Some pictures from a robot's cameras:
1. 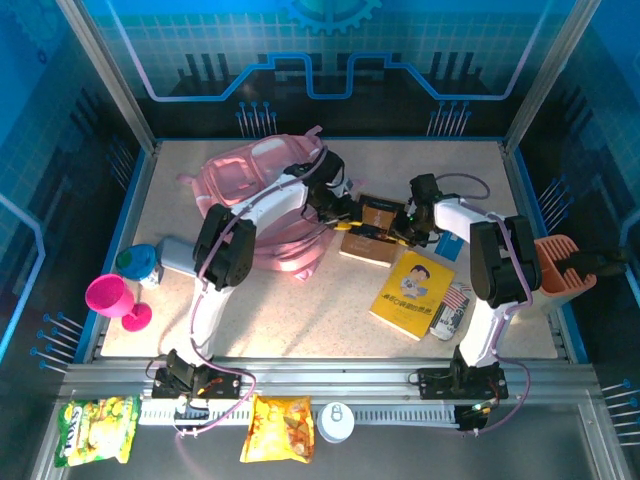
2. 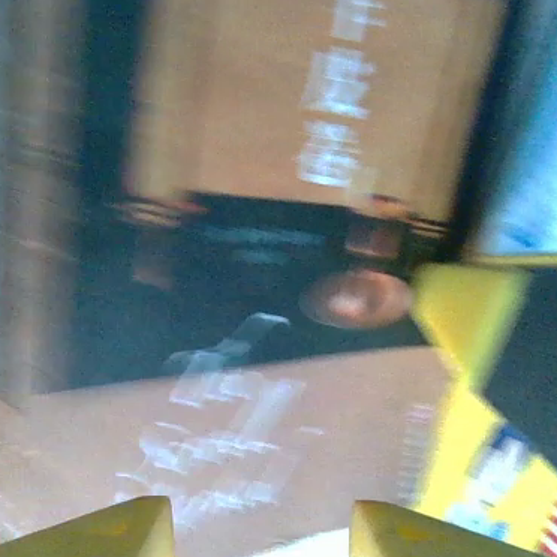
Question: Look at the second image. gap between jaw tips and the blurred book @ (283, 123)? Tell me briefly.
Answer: That's about 9.3 cm.

